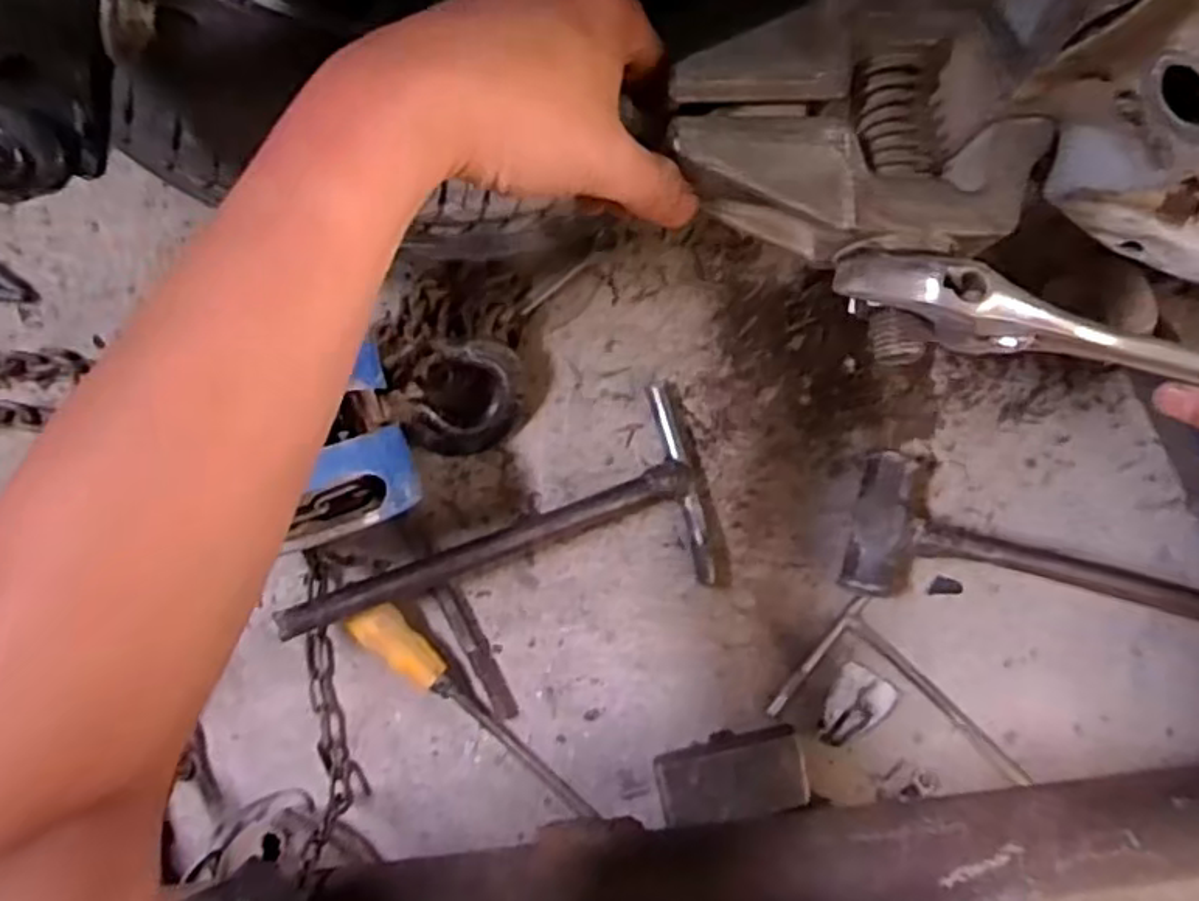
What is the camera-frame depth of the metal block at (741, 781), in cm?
65.2
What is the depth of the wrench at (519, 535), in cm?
62.7
